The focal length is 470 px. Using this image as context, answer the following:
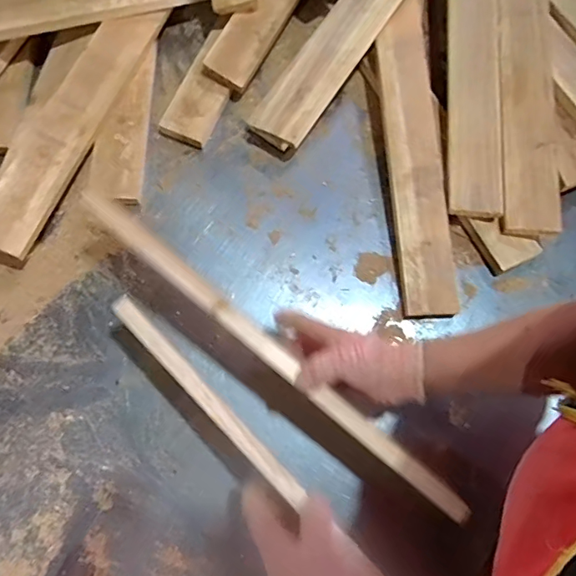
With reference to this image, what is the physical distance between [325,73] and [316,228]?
0.220m

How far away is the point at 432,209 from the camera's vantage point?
65.4 centimetres

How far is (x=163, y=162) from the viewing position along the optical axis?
2.297ft

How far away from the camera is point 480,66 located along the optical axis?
2.282 feet

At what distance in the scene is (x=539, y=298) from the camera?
66.5 centimetres

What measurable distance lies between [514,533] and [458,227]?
1.544 feet

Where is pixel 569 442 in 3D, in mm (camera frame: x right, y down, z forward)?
(176, 96, 297)

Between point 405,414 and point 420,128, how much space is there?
1.297 ft

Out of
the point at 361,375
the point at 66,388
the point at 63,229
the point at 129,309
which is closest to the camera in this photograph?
the point at 361,375

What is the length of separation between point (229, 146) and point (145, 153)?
0.122 metres

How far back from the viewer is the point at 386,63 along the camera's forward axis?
0.711 metres

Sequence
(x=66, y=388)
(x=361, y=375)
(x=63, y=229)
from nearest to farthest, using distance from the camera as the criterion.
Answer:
(x=361, y=375)
(x=66, y=388)
(x=63, y=229)

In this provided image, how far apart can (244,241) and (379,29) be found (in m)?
0.369

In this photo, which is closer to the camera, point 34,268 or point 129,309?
point 129,309

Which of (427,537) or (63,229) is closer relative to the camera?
(427,537)

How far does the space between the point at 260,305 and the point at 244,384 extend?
0.107m

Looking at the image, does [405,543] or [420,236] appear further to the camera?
[420,236]

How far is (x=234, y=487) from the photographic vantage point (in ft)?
1.869

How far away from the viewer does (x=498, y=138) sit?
67.7cm

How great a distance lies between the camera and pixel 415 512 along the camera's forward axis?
0.574m

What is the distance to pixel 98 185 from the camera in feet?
2.163

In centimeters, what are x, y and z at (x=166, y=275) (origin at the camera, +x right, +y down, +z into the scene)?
(-13.3, -1.3, 52.0)

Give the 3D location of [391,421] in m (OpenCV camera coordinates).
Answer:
(0.129, 0.166, 0.587)
